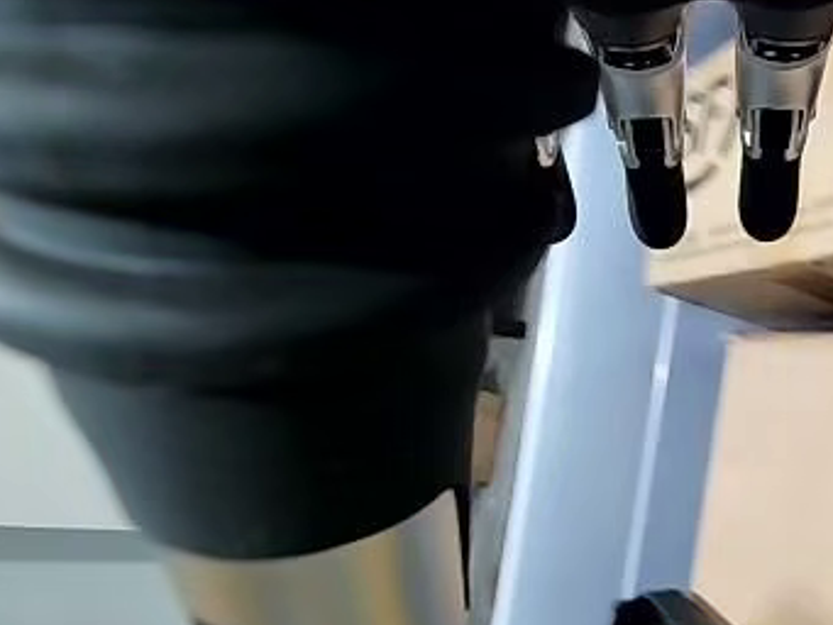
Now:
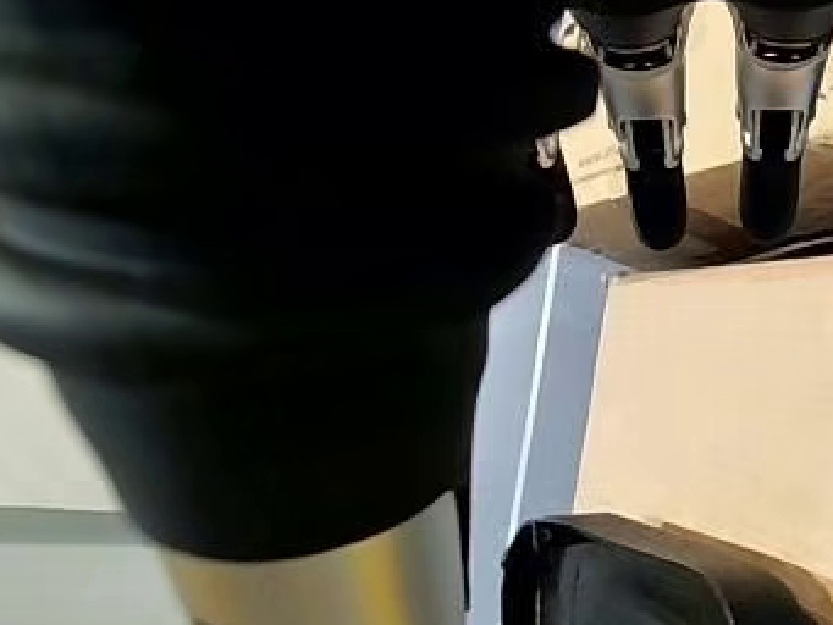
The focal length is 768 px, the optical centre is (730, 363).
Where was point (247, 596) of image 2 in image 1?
on the gripper
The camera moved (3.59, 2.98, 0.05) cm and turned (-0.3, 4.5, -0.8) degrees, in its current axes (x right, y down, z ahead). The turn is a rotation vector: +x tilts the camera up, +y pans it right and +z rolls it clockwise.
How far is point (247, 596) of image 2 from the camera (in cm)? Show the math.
Match in image 1: it moves with the camera, so can't triangulate
Estimated depth: about 6.5 cm
